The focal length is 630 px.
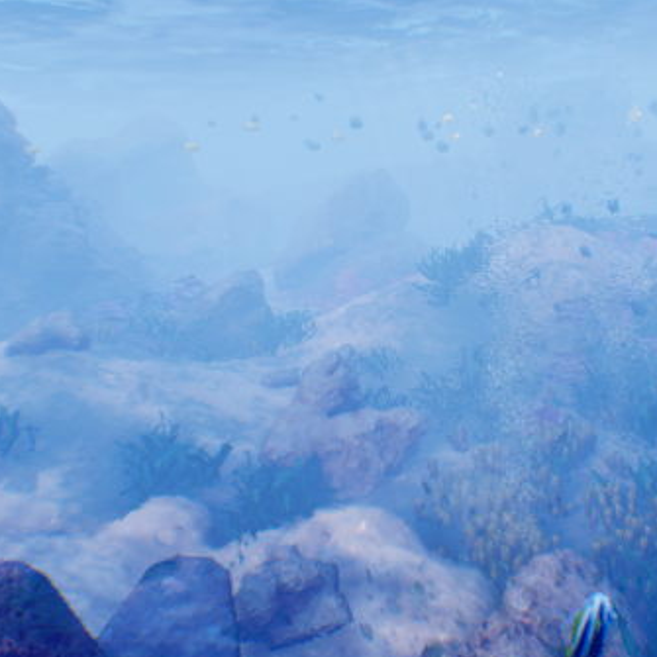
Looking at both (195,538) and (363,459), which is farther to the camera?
(363,459)

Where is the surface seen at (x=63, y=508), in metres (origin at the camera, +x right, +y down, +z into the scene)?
(-4.64, 3.16, 12.17)

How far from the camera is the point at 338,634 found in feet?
27.2

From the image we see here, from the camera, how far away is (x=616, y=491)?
35.7ft

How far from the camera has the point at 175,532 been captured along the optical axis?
1110 centimetres

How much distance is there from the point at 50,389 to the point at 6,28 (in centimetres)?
1896

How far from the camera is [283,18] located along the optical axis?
87.2ft

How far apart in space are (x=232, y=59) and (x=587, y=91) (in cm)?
2507

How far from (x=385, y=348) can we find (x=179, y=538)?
878 centimetres

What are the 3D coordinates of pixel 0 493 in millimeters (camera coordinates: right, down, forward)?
(-5786, 2889, 12334)

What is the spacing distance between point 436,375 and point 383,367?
65.2 inches

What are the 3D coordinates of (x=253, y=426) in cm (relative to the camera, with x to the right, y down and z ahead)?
(-165, 225, 1541)

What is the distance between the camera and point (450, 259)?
21.0 metres

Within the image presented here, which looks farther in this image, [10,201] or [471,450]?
[10,201]

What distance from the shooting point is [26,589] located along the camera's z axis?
5.34 m

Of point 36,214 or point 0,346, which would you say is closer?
point 0,346

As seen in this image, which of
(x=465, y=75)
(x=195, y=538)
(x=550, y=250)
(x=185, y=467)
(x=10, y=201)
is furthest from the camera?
(x=465, y=75)

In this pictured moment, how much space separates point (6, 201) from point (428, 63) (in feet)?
98.2

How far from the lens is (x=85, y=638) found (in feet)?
17.7

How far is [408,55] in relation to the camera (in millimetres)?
37920

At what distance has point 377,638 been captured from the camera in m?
8.12

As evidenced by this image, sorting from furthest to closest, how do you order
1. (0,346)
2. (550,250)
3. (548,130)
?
(548,130), (550,250), (0,346)

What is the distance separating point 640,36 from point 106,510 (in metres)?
38.6
